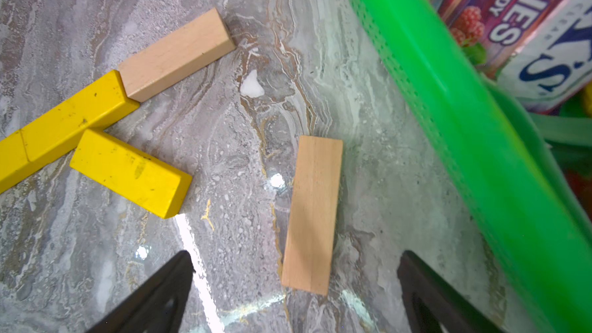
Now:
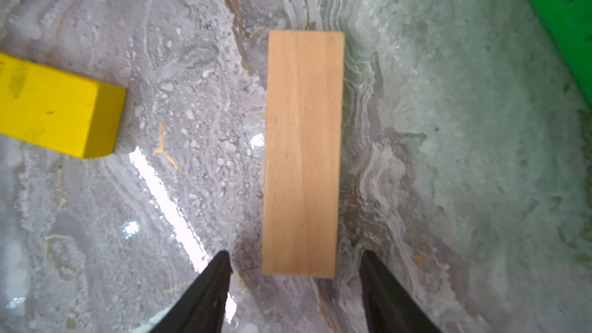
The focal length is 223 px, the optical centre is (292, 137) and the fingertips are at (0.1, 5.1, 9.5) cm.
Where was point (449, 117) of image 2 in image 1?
[390, 224]
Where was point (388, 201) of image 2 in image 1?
[346, 277]
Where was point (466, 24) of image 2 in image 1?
[404, 165]
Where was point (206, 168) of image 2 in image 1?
[231, 233]
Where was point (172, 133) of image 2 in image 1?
[214, 207]
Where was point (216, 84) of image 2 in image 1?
[245, 180]
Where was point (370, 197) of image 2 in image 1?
[334, 271]
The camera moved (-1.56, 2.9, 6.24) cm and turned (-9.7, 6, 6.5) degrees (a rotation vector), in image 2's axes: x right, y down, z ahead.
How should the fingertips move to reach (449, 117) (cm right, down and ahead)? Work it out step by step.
In image 1: (390, 224)
Lens distortion: small
Without the rotation = (390, 224) rotated by (9.7, -6, -6.5) degrees = (366, 171)
Disparity in x = 366 - 449 = -83 px
Pixels from centre = 366 - 292 = 74 px
Depth = (focal length * move right - pixels from centre * move ahead) / disparity = (223 * (-1.56) - 74 * 6.24) / (-83) = (-347.88 - 461.76) / (-83) = -809.64 / (-83) = 9.8 cm
Right of the camera = (x - centre x) * depth / focal length = (449 - 292) * 9.8 / 223 = 6.9 cm
Down from the camera = (y - centre y) * depth / focal length = (117 - 137) * 9.8 / 223 = -0.9 cm
From the fingertips = (right, down, depth) - fingertips = (6.9, -0.9, 9.8) - (0.1, 5.1, 9.5) = (6.8, -6.0, 0.3) cm
Is that point where the fingertips would close? no
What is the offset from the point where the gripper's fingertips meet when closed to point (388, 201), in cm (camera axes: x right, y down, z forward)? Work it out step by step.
In image 1: (346, 277)
Lens distortion: small
Without the rotation = (346, 277) rotated by (9.7, -6, -6.5) degrees = (330, 222)
Disparity in x = 330 - 388 = -58 px
Pixels from centre = 330 - 292 = 38 px
Depth = (focal length * move right - pixels from centre * move ahead) / disparity = (223 * (-1.56) - 38 * 6.24) / (-58) = (-347.88 - 237.12) / (-58) = -585 / (-58) = 10.1 cm
Right of the camera: about 4.4 cm
Down from the camera: about 2.7 cm
From the fingertips = (right, down, depth) - fingertips = (4.4, 2.7, 10.1) - (0.1, 5.1, 9.5) = (4.3, -2.4, 0.6) cm
Is that point where the fingertips would close? no
